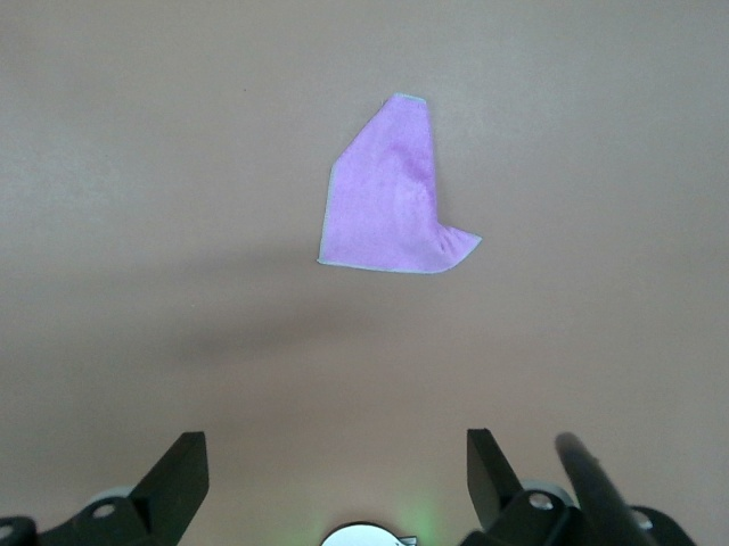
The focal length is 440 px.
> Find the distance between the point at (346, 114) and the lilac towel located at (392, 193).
0.120 m
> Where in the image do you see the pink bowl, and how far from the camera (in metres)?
not visible
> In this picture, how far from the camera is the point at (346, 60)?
0.563 m
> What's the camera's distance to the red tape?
can't see any red tape
